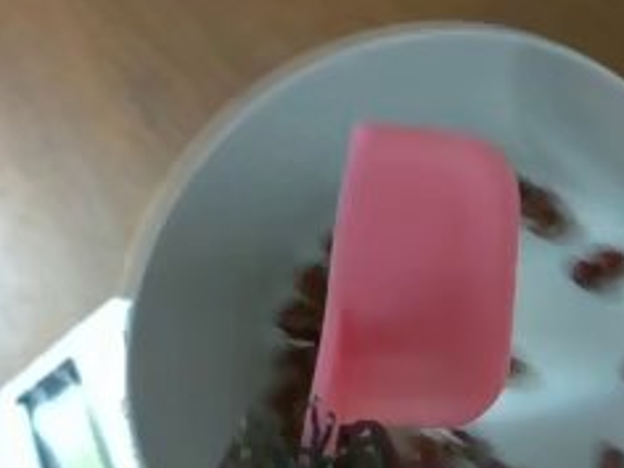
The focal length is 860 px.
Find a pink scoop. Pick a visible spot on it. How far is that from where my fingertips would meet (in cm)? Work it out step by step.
Where the fingertips would meet: pixel (326, 464), depth ~ 9.5 cm
Pink scoop: pixel (416, 347), depth ~ 10.8 cm
Ahead = object depth - fingertip depth = 10.8 - 9.5 = 1.3 cm
Right of the fingertips ~ 1.1 cm
Down from the fingertips ~ -1.0 cm
Straight-line distance = sqrt(ahead**2 + right**2 + down**2) = sqrt(1.3**2 + 1.1**2 + (-1.0)**2) = 2.0 cm
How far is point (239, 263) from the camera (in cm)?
20.3
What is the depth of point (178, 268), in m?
0.190
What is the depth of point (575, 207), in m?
0.197
